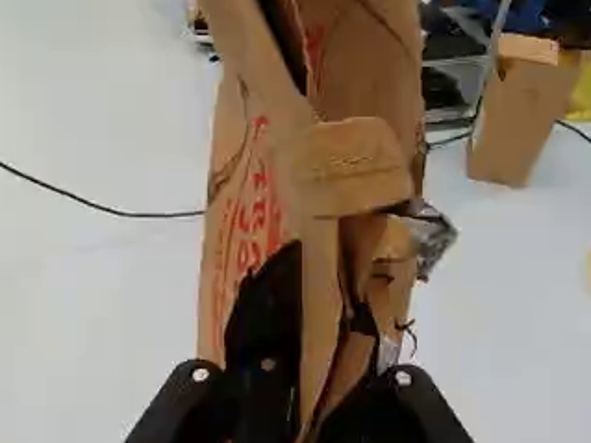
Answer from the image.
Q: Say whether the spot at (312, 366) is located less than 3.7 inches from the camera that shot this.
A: Nope
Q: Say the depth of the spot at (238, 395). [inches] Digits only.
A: 5.0
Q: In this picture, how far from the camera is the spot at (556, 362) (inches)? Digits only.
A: 42.2
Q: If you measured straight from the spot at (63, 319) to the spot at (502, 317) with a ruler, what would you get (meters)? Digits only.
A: 1.109
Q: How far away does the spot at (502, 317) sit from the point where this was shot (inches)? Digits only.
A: 45.4
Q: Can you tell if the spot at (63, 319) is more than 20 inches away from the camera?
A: Yep
